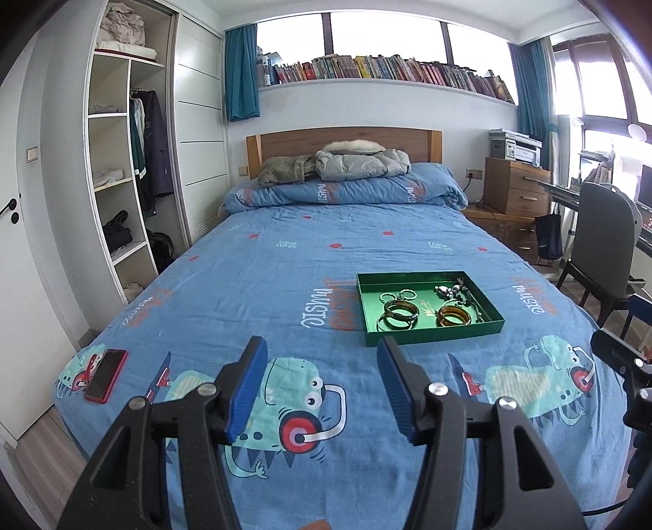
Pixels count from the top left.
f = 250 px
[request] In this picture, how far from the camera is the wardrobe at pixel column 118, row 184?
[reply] 0.896 m.
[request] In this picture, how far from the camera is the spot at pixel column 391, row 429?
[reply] 0.294 m.
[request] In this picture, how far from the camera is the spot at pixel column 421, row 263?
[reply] 0.729 m.
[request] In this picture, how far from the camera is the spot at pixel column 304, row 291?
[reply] 0.620 m.
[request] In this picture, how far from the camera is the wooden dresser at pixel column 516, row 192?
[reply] 1.415 m.
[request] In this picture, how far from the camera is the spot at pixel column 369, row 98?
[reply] 1.593 m.
